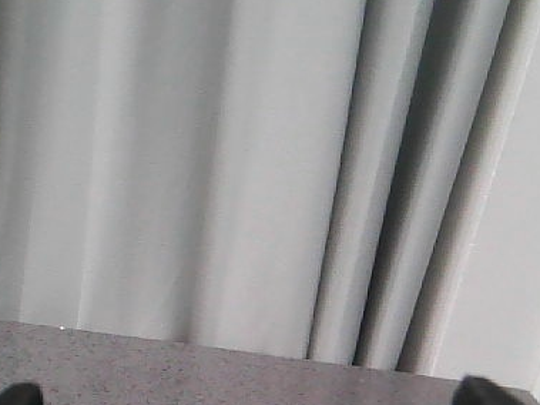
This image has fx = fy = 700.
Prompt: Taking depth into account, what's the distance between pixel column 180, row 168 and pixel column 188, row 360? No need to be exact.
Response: ~18 cm

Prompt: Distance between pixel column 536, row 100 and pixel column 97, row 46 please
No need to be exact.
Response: ~40 cm

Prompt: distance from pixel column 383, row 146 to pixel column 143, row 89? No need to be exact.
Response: ~22 cm

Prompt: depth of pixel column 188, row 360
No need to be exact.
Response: ~66 cm

